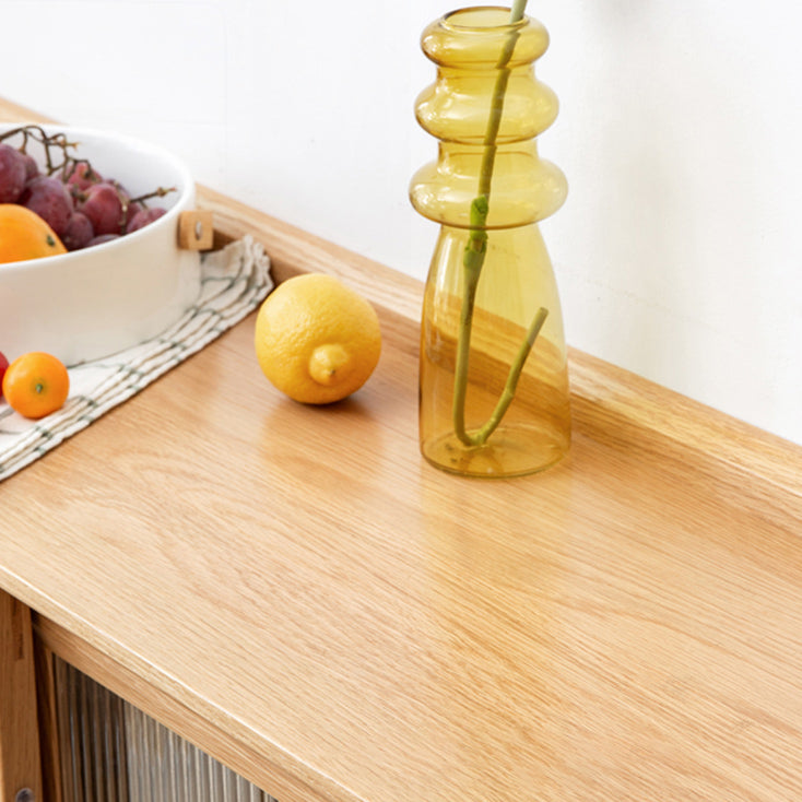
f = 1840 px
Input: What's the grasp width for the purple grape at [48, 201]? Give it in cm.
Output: Just about 2.0 centimetres.
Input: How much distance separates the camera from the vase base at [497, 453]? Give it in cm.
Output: Roughly 86.5 centimetres.
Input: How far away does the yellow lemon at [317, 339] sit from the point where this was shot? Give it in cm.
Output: That's 88.2 centimetres.
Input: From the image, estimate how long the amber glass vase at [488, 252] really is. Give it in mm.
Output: close to 213 millimetres
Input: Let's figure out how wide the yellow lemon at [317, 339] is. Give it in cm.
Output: roughly 6.3 centimetres
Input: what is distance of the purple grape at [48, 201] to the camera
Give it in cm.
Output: 94.9 centimetres from the camera.
